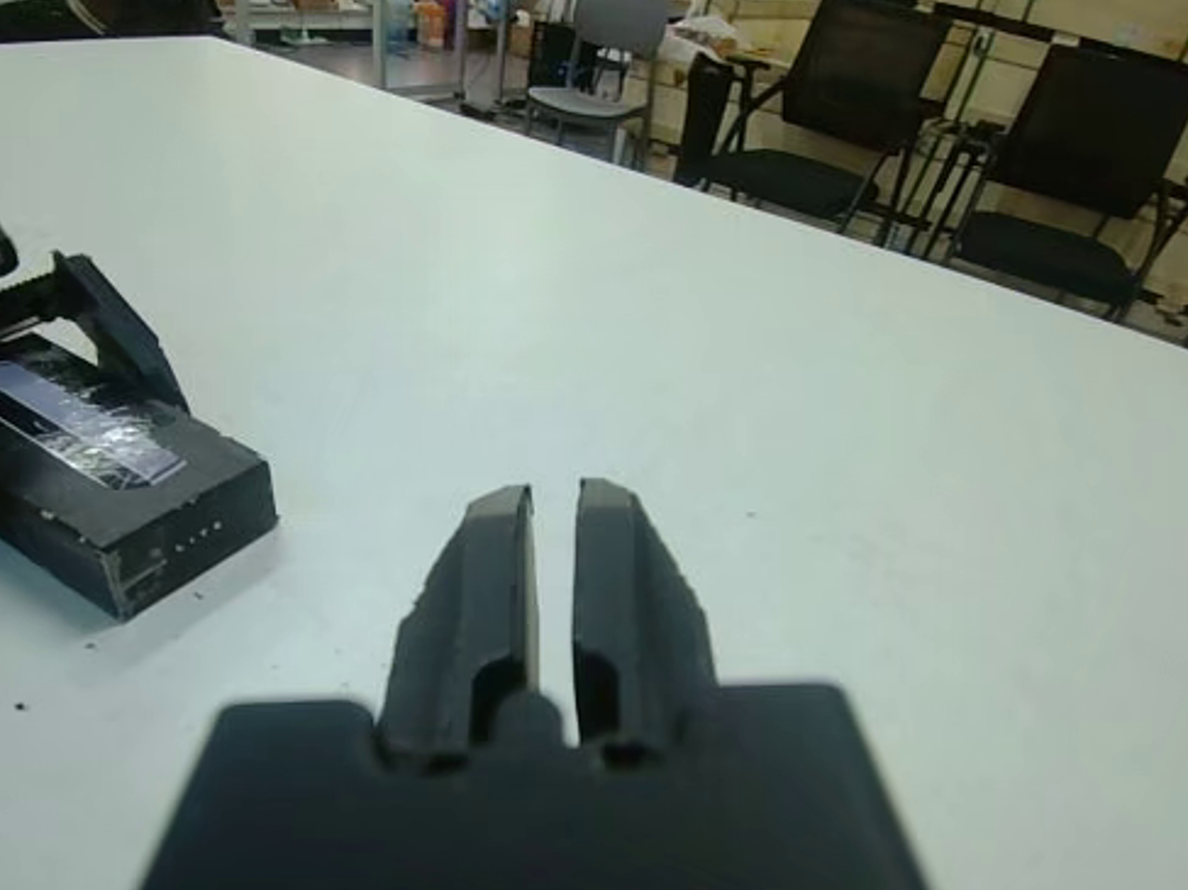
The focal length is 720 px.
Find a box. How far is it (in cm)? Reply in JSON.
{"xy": [101, 481], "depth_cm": 19.6}
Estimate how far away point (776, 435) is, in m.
0.329
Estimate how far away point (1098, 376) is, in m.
0.466
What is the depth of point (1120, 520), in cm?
31.7
